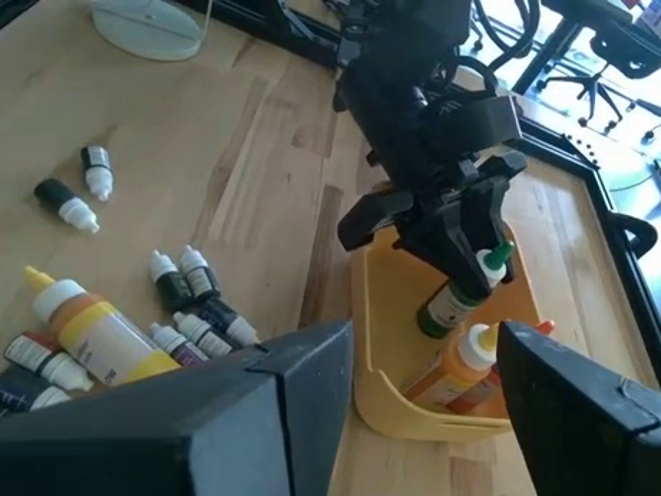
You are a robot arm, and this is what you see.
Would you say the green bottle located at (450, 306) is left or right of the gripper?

right

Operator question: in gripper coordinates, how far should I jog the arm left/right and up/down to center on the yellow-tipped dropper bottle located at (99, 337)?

left 18.0 cm; down 8.3 cm

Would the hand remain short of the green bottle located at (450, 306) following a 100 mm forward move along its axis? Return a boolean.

true

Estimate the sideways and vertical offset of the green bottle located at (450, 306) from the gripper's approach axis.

right 4.0 cm; down 11.4 cm

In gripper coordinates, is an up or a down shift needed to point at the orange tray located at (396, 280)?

down

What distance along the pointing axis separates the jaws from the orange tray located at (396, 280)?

~30.5 cm

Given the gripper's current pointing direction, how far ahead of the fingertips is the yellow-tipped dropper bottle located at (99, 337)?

~14.1 cm

